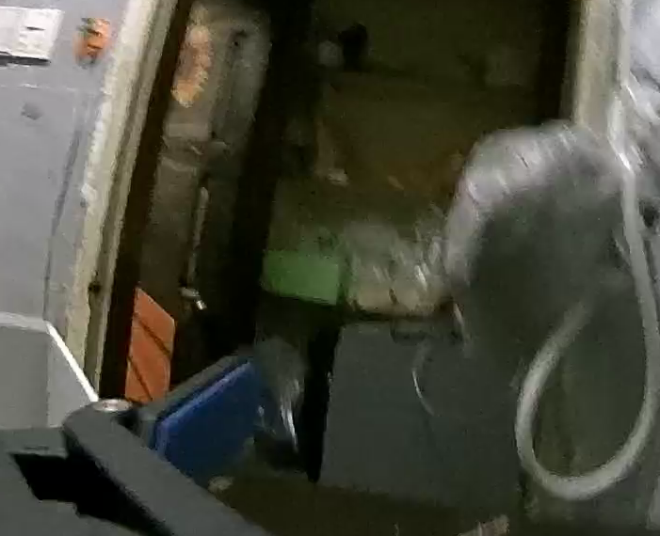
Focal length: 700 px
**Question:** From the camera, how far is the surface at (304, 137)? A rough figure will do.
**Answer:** 228 cm.

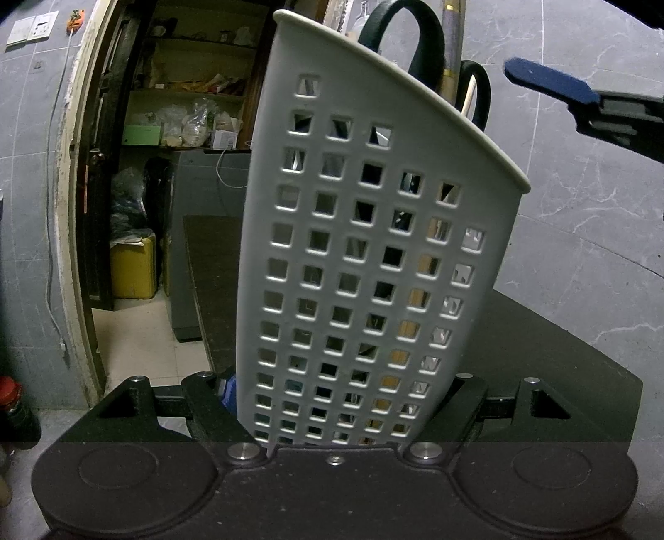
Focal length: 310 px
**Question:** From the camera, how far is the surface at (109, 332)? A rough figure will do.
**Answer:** 129 cm.

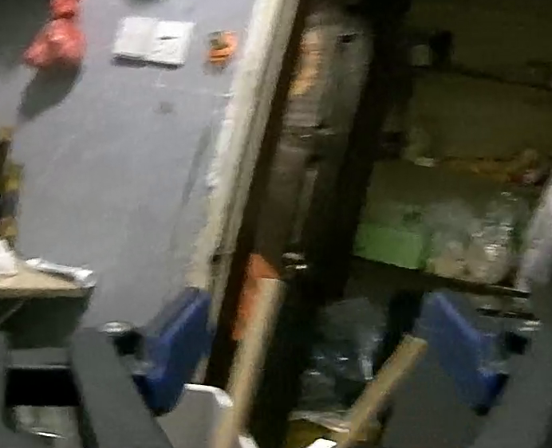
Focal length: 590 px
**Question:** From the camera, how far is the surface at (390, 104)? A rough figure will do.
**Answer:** 223 cm.

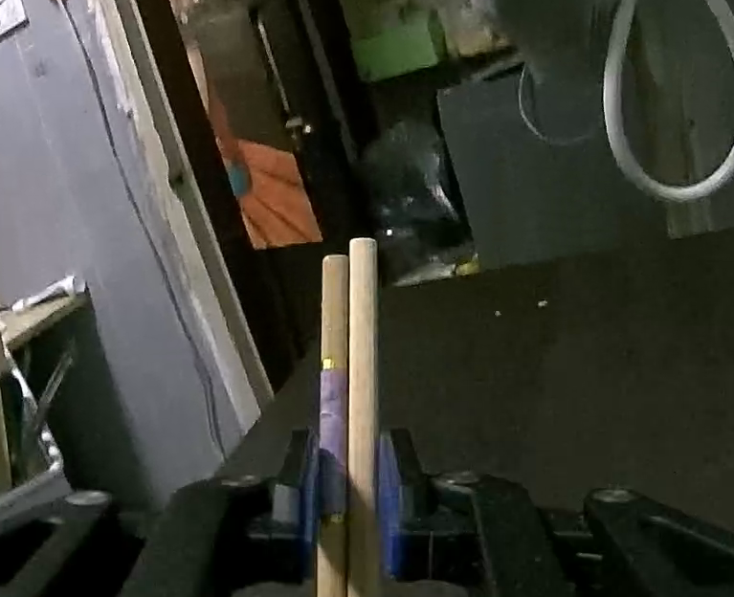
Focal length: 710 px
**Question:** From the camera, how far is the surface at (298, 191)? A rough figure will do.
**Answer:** 190 cm.

